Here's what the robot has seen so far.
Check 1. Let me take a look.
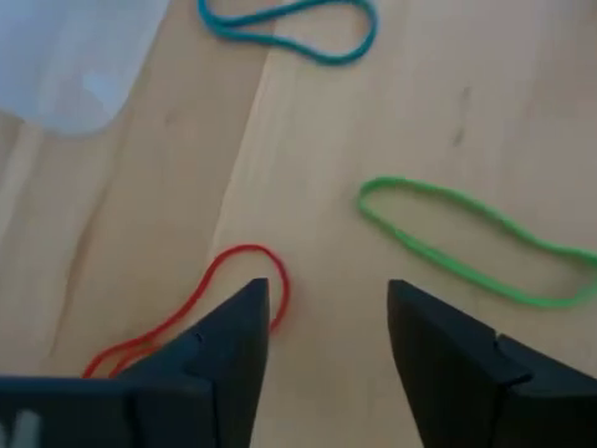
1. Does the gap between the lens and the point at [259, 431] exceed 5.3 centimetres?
Yes
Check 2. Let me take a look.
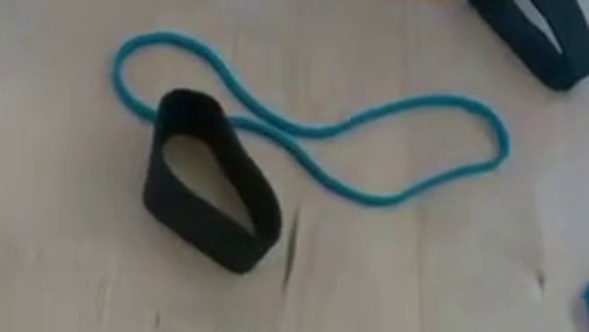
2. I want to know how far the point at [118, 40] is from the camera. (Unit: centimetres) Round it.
23 centimetres
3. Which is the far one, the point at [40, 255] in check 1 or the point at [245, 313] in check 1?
The point at [40, 255] in check 1
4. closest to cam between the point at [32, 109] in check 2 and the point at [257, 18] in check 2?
The point at [32, 109] in check 2
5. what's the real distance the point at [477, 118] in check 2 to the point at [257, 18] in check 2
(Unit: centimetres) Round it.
9 centimetres
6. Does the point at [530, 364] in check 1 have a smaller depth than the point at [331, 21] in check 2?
Yes
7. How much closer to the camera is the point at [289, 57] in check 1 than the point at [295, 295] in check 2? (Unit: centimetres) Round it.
6 centimetres
